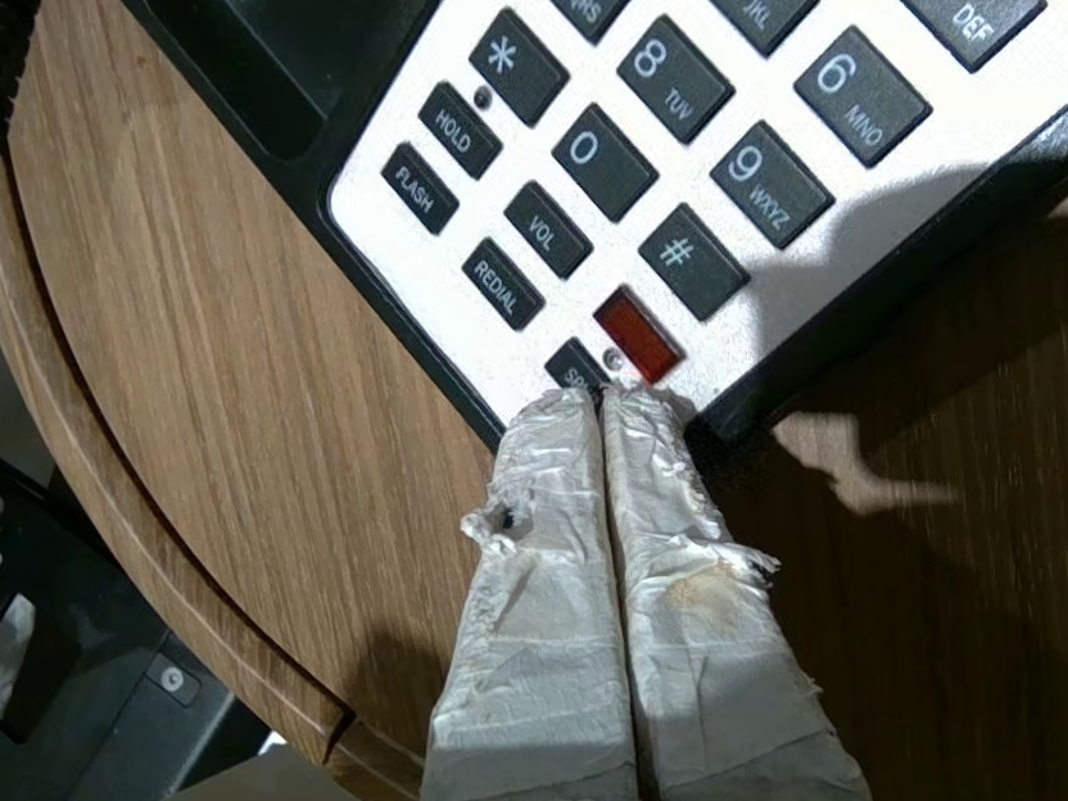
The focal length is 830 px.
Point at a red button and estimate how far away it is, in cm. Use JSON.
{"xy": [639, 336], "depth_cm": 12.8}
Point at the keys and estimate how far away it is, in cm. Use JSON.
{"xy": [675, 81], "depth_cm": 11.3}
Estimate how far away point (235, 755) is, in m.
0.407
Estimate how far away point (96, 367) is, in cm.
23.0
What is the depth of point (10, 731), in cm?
42.6
